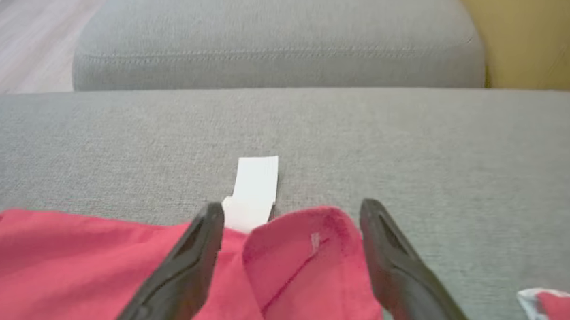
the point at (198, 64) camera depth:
415 mm.
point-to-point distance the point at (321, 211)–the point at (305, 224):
10 mm.
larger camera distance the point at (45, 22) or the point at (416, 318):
The point at (45, 22).
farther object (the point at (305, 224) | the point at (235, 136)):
The point at (235, 136).
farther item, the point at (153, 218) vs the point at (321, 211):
The point at (153, 218).
